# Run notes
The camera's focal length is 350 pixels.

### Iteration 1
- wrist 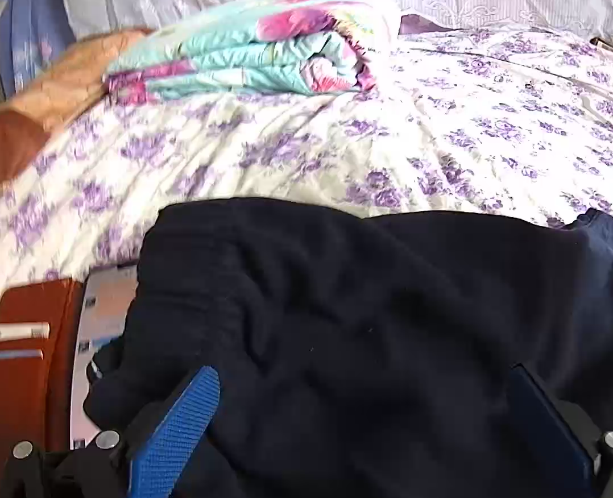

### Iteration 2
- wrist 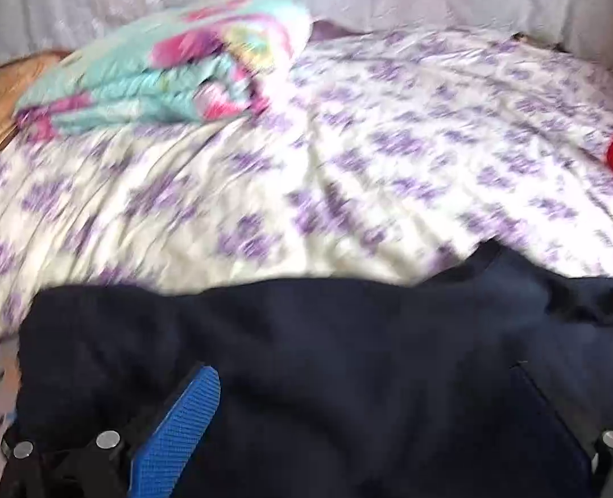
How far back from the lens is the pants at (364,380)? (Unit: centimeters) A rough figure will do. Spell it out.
Fifteen centimetres.
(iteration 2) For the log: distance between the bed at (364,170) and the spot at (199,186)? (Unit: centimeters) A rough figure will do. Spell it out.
Sixteen centimetres.
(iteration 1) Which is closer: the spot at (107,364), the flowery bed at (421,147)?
The spot at (107,364).
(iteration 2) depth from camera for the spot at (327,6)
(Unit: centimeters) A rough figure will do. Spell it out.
Sixty-four centimetres.
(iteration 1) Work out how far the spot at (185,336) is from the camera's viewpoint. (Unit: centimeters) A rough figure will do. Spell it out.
Thirteen centimetres.
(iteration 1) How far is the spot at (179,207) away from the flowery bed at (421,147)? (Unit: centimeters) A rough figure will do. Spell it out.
Twenty-four centimetres.
